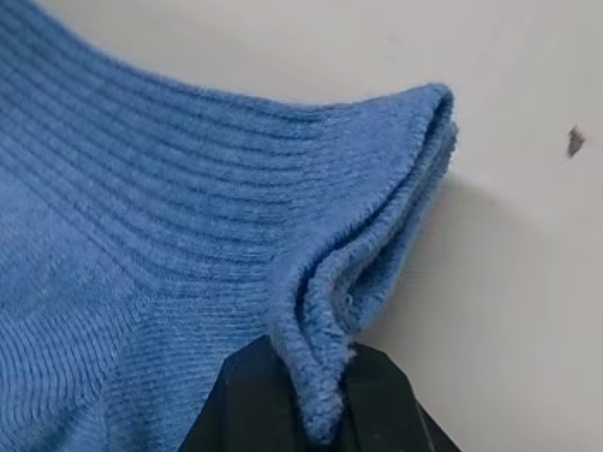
From the lens, pixel [596, 126] is about 12.7 centimeters away.
Compared with the light blue socks at [4, 255], pixel [445, 55] is farther from the lens by 2.4 centimeters.
Pixel [554, 157] sits 12.2 centimeters from the camera.
